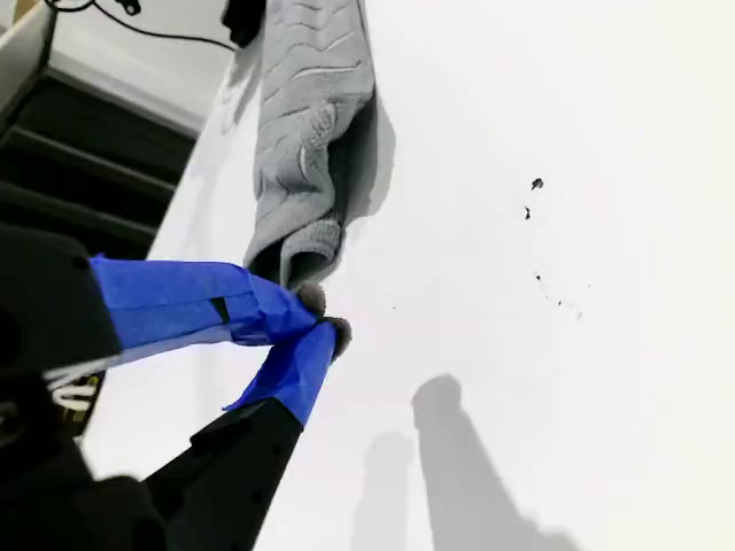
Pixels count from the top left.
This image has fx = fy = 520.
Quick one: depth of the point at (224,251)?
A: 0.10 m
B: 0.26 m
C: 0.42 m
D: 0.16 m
C

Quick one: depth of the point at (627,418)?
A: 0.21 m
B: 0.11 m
B

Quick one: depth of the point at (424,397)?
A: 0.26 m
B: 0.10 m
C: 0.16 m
C

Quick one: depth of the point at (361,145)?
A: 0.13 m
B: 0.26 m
B

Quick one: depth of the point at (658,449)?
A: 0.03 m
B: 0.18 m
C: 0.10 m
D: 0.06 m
C

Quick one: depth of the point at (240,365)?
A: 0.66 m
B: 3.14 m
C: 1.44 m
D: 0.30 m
D

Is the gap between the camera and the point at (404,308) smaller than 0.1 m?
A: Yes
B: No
B

